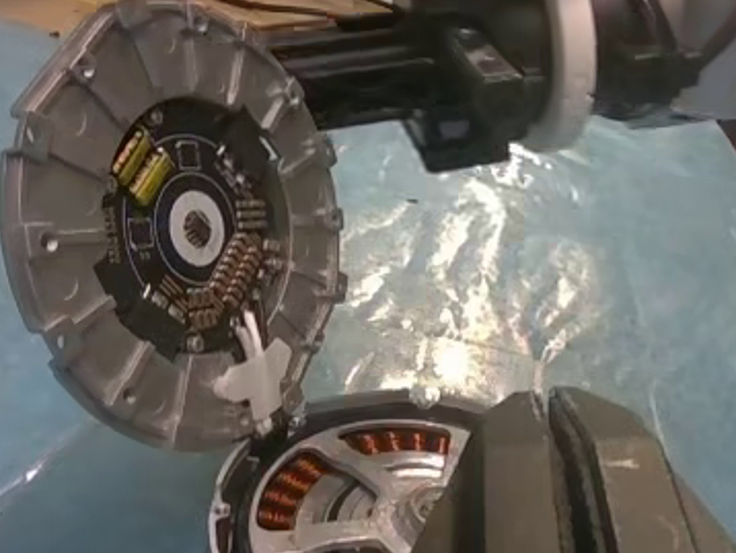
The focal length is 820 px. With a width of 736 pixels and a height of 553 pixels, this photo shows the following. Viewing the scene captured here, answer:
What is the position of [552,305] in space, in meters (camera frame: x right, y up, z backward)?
(0.080, -0.013, -0.342)

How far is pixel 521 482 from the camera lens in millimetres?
73

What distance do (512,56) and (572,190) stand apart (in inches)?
10.77

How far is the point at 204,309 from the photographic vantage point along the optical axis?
17.7 centimetres

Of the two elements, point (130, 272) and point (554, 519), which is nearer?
point (554, 519)

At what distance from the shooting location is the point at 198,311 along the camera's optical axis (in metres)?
0.18

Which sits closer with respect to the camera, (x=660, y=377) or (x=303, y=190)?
(x=303, y=190)

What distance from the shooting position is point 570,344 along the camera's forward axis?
1.036ft

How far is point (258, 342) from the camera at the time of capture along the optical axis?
0.595 feet

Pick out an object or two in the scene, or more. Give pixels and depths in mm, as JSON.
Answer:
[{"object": "spoked rotor", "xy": [362, 510], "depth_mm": 172}]

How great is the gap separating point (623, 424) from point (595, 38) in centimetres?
17.1

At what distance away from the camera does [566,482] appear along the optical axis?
0.249 feet

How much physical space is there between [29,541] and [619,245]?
31.9 cm

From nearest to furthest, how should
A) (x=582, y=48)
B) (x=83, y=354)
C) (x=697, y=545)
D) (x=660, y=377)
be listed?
(x=697, y=545)
(x=83, y=354)
(x=582, y=48)
(x=660, y=377)

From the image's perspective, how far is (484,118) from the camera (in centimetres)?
22.5

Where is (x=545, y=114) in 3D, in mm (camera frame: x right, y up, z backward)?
(50, 45, -227)

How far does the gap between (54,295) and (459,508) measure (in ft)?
0.32

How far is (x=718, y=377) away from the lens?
12.34 inches
